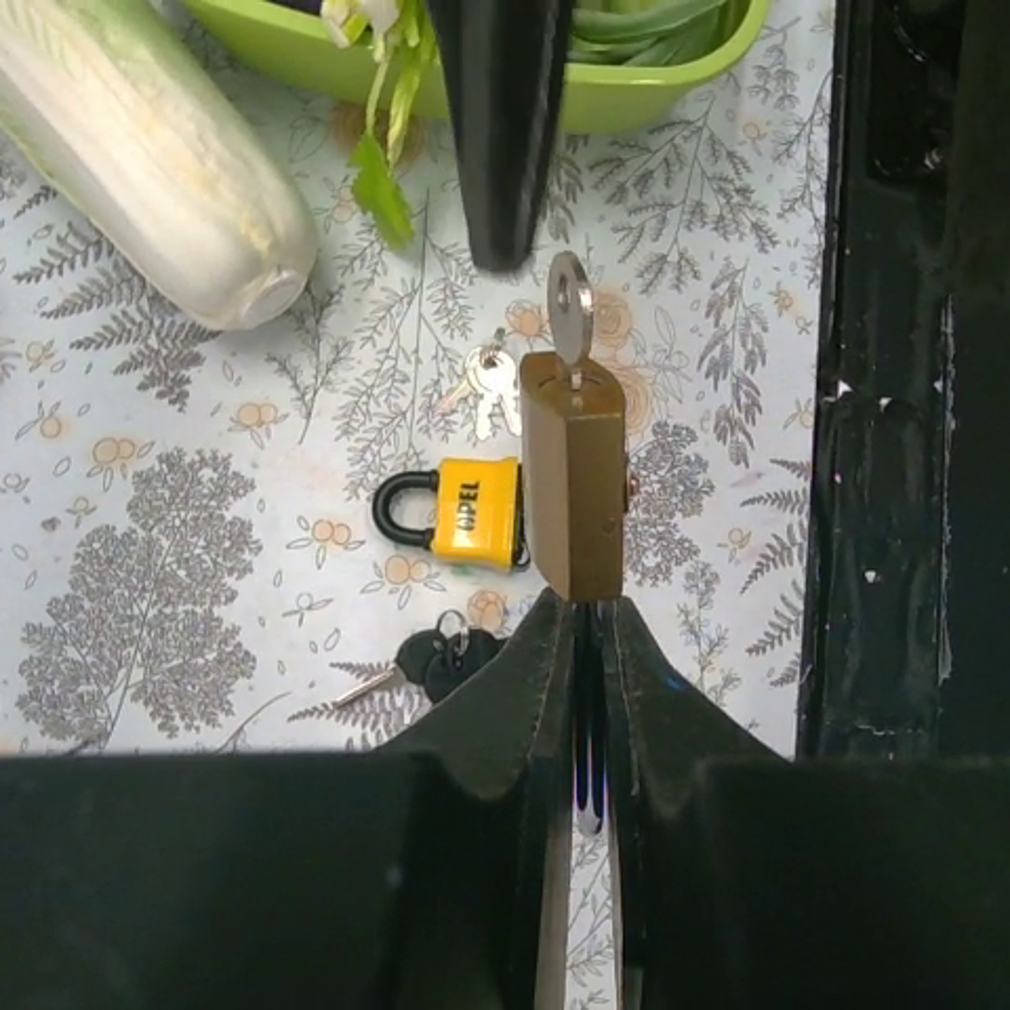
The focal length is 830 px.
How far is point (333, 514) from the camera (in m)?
0.365
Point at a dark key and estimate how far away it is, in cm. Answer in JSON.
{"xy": [457, 661], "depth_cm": 35.9}
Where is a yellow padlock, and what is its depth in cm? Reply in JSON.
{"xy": [480, 527], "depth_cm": 34.9}
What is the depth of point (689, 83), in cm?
34.6
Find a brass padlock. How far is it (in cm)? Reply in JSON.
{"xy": [575, 463], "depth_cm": 10.0}
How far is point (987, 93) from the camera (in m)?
0.117
